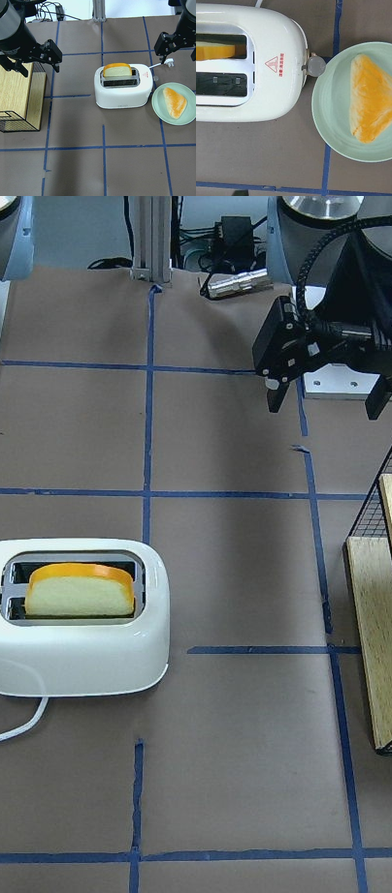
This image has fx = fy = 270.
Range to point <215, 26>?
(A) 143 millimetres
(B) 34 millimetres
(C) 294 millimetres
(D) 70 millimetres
C
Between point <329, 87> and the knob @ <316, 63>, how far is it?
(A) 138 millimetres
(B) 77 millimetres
A
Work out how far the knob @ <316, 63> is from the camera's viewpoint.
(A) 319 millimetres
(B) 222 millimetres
A
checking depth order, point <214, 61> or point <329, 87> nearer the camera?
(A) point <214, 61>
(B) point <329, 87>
A
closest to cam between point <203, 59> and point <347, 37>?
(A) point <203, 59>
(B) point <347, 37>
A
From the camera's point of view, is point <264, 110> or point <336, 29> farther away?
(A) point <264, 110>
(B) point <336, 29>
B
